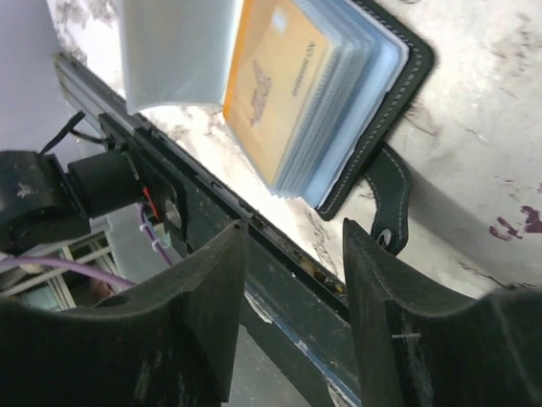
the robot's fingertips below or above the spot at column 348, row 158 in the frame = below
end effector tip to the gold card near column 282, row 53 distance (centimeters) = 7.0
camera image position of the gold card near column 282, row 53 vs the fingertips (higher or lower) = higher
